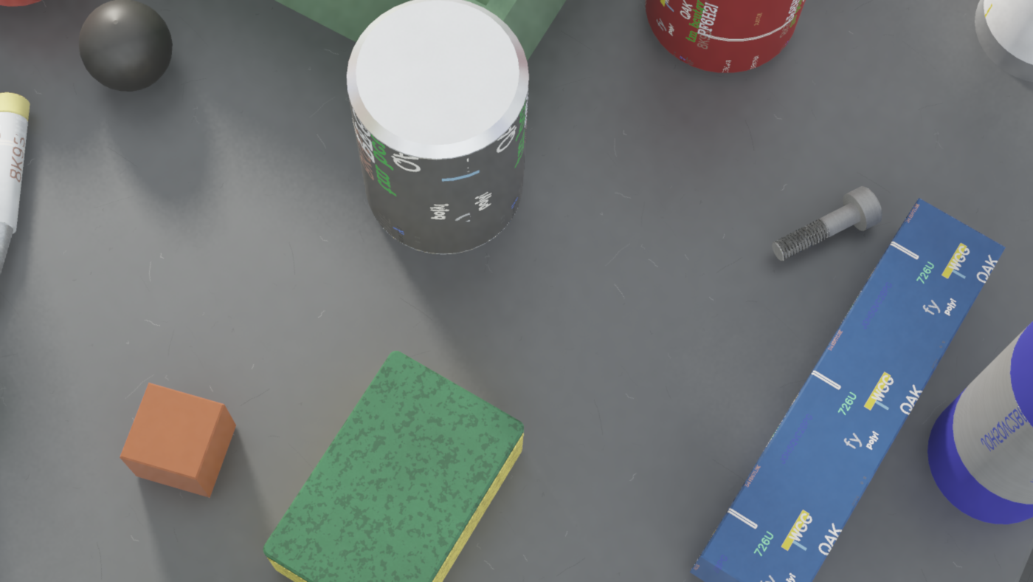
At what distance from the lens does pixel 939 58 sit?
0.75 m

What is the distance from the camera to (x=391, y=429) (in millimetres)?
643

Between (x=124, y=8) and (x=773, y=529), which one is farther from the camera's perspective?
(x=124, y=8)

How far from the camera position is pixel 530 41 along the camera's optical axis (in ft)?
2.41

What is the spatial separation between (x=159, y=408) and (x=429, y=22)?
0.20 metres

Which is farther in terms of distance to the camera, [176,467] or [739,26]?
[739,26]

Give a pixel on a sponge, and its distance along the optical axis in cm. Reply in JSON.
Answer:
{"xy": [398, 483], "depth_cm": 63.5}

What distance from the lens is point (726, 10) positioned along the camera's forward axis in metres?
0.69

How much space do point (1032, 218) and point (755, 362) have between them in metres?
0.15

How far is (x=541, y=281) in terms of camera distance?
0.71m

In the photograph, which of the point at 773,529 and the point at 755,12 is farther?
the point at 755,12

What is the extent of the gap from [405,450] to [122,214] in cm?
18.7

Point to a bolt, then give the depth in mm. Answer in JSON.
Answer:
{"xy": [851, 213], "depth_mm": 707}

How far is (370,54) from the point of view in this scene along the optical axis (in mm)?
623

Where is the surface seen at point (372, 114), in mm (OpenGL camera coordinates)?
(-57, 71, -613)

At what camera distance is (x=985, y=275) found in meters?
0.67

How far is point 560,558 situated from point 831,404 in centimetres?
13.3

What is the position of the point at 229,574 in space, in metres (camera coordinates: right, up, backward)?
(-0.123, -0.122, -0.657)

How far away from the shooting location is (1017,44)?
0.73m
